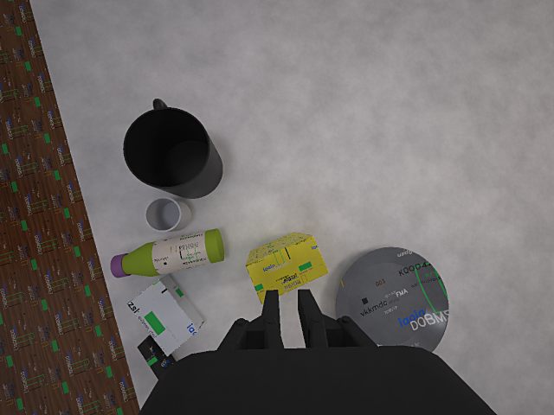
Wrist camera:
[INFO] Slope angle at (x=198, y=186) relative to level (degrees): 90
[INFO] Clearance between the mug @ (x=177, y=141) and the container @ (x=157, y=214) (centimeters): 0.6
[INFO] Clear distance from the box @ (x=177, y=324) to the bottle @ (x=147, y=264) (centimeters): 0.4
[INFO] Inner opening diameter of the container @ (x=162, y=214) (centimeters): 4.2
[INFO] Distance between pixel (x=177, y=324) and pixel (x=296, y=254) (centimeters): 19.7
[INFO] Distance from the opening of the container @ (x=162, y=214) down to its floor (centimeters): 4.0
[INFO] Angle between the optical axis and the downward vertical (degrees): 7
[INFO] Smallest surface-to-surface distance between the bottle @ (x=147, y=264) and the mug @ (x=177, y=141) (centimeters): 5.1
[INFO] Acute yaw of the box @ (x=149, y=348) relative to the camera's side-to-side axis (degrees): 56
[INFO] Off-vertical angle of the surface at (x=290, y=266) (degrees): 90
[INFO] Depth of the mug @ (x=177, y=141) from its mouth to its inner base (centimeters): 9.2
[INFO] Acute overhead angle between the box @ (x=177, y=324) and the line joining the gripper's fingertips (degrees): 53
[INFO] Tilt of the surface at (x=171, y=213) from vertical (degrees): 90
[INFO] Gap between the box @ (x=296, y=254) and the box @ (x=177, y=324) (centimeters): 10.2
